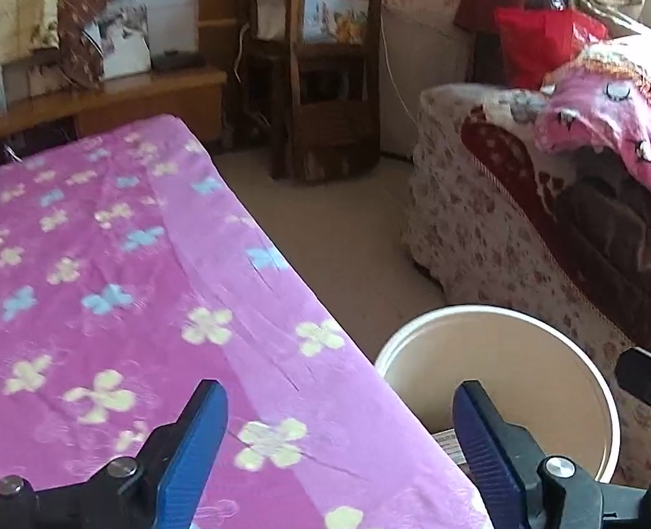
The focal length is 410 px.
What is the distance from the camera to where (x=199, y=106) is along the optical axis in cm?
132.3

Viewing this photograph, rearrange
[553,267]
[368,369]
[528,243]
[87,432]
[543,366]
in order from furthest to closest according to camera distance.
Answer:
[528,243] > [553,267] > [543,366] > [368,369] > [87,432]

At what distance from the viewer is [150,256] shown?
34.9 centimetres

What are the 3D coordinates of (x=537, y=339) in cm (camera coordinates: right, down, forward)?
(24.4, 8.4, 41.8)

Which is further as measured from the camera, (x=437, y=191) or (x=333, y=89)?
(x=333, y=89)

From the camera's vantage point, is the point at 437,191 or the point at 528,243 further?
the point at 437,191

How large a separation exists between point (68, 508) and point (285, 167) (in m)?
1.47

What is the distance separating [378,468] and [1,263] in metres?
0.41

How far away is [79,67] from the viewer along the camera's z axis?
1.12 m

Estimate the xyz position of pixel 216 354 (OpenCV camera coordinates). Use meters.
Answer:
(-0.074, 0.060, 0.264)

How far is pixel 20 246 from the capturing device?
0.35 m

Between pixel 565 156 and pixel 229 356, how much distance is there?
23.48 inches

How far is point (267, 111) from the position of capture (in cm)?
160.9

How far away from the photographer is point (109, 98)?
1135 mm

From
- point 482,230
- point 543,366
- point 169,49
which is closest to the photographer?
point 543,366

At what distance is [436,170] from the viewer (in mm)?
875

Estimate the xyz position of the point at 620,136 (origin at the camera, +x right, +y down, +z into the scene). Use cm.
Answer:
(41.8, -18.9, 45.0)

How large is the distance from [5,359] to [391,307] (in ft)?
2.73

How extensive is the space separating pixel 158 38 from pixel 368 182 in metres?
1.04

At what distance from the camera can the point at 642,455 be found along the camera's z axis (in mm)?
497

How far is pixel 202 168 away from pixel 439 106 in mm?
541

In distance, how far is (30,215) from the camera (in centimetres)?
40.6

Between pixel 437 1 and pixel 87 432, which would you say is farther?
pixel 437 1
